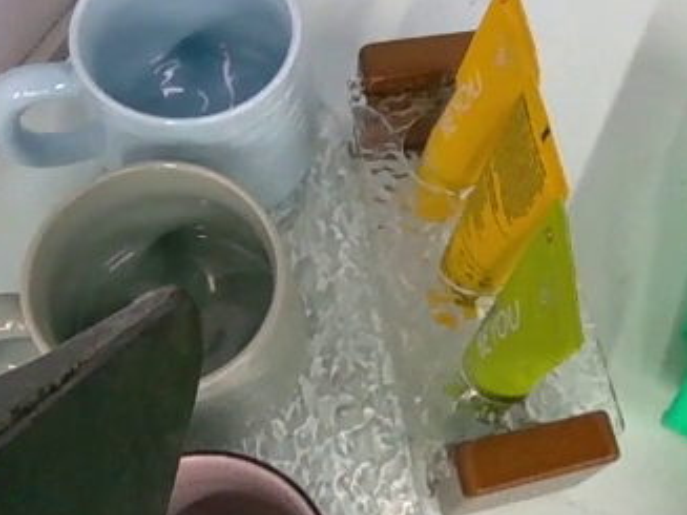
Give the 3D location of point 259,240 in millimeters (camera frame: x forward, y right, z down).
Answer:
(370, -32, -7)

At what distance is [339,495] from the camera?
15.35 inches

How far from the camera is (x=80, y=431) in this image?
11.1 centimetres

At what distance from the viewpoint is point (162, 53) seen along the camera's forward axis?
444 mm

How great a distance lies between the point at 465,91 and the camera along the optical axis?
0.334 meters

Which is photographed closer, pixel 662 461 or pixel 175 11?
pixel 662 461

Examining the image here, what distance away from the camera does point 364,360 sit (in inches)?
16.20

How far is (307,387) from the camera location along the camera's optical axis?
0.407 metres

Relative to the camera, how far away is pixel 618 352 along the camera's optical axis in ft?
1.361

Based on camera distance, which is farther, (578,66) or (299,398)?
(578,66)

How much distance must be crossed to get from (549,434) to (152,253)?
194 millimetres

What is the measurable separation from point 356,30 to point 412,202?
107mm

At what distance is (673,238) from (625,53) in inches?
4.38

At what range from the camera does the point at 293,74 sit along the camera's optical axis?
36.8 cm

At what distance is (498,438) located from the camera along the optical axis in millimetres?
322

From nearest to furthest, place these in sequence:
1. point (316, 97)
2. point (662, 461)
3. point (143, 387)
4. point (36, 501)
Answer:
1. point (36, 501)
2. point (143, 387)
3. point (662, 461)
4. point (316, 97)

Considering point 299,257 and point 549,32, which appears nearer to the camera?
point 299,257

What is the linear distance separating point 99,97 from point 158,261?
8.7 cm

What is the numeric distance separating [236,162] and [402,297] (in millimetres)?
99

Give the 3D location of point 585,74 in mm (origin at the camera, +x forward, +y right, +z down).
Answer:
(472, 131, -99)

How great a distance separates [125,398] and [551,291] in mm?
173

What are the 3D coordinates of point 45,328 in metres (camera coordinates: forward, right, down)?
(0.335, -0.102, 0.024)

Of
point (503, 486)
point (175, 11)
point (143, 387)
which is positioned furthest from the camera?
point (175, 11)
